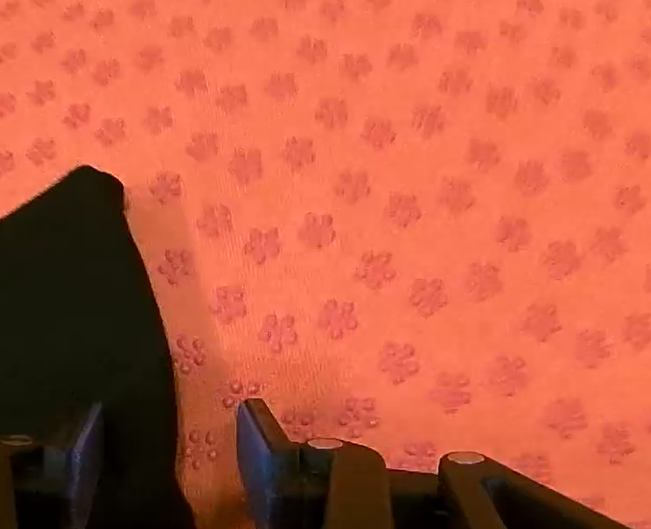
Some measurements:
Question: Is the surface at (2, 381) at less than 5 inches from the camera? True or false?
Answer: false

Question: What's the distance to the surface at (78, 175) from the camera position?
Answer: 8.4 inches

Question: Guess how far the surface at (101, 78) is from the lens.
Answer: 9.6 inches

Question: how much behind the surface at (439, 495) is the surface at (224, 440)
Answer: 3.4 inches

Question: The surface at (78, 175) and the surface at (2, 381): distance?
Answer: 3.1 inches

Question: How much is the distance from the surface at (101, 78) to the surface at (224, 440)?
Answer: 6.1 inches

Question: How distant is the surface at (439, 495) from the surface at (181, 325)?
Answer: 4.9 inches

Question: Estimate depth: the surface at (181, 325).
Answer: 7.8 inches

